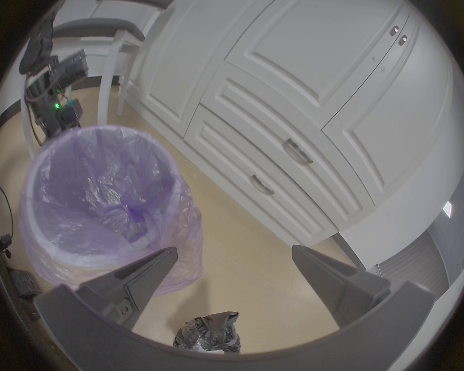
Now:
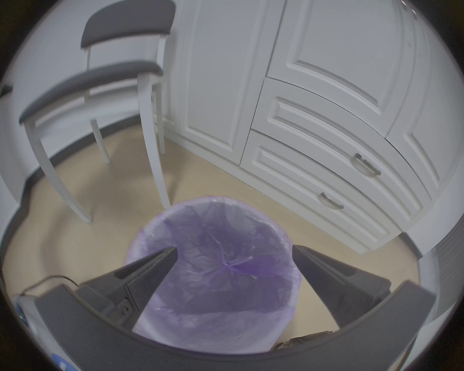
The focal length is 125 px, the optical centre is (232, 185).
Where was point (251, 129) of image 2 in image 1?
[199, 103]
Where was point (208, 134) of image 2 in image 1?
[163, 104]
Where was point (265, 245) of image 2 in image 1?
[161, 178]
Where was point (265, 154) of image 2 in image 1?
[207, 129]
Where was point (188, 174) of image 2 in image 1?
hidden
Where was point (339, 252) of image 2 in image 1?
[269, 242]
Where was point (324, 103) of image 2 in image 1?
[265, 89]
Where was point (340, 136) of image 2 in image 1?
[275, 120]
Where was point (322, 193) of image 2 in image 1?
[254, 175]
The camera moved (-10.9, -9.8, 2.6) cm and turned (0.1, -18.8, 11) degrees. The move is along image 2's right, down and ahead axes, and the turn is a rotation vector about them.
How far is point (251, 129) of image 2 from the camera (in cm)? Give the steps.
In image 1: (199, 103)
Lens distortion: too large to triangulate
Depth ≈ 43.3 cm
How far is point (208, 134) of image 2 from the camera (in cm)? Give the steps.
In image 1: (163, 104)
Lens distortion: too large to triangulate
Depth ≈ 55.9 cm
